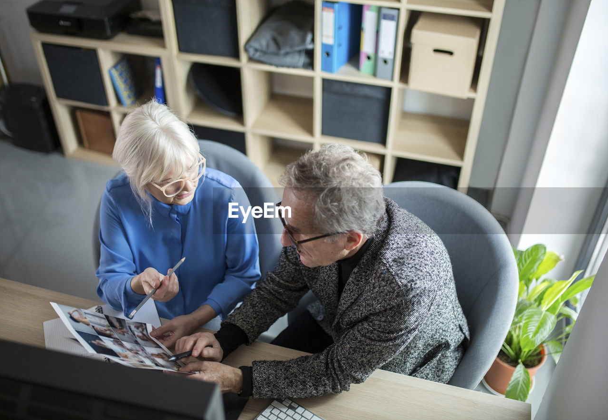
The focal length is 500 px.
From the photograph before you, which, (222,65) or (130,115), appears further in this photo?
(222,65)

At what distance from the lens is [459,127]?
2.82m

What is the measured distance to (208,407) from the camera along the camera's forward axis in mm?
498

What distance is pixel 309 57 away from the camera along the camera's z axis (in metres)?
2.60

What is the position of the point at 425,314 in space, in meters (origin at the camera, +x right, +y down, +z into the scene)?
(0.28, 0.24, 1.13)

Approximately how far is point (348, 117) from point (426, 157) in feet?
1.54

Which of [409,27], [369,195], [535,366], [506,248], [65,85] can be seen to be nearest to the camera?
[369,195]

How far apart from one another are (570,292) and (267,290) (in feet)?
3.72

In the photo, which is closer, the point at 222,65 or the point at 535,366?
the point at 535,366

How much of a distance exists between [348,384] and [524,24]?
6.60 ft

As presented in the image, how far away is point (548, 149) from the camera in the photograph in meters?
2.12

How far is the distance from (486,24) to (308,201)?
183 cm

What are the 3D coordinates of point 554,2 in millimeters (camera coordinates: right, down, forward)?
(1102, -916, 2189)

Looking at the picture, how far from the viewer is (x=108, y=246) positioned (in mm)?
1481

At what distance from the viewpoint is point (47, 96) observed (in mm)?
3266

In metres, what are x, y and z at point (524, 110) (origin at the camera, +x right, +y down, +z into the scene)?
(1.11, -0.50, 2.50)

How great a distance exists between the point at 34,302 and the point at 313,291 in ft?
2.49

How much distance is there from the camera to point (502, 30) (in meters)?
2.40

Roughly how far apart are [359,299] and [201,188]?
0.61 m

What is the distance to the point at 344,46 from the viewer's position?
101 inches

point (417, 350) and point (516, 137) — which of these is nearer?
point (417, 350)

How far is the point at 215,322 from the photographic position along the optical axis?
5.08 feet

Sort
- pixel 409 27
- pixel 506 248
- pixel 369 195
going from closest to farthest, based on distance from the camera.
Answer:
pixel 369 195
pixel 506 248
pixel 409 27
